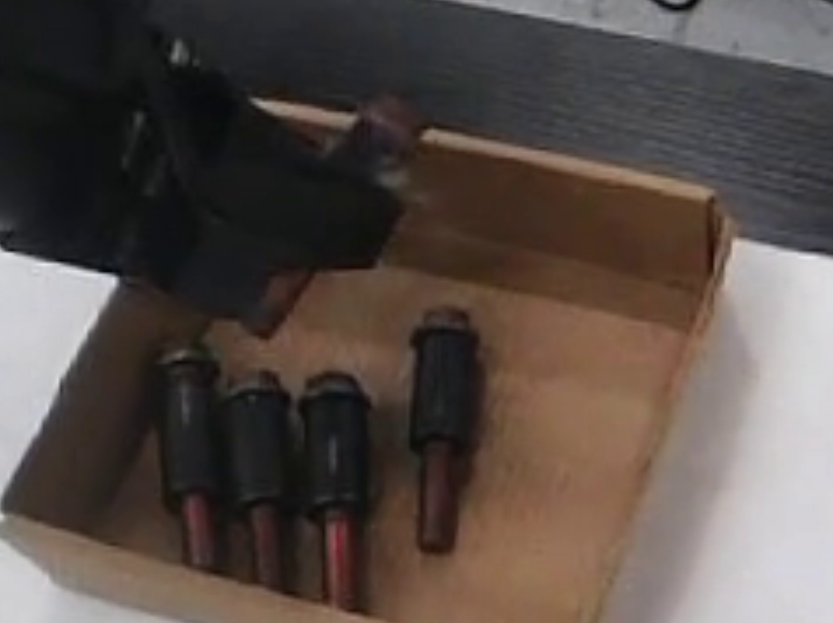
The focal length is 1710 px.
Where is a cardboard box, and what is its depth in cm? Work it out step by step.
Pixel: (582, 264)
Opposite edges: (104, 310), (653, 465)
Size in the image = √((653 - 104)² + (465 - 310)²) = 570 px
Actual size ≈ 16.3 cm
Depth = focal length × actual size / size in the image = 1710 × 16.3 / 570 = 48.9 cm
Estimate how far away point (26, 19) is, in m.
0.369
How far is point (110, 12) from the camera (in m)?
0.386
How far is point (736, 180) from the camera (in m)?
0.551
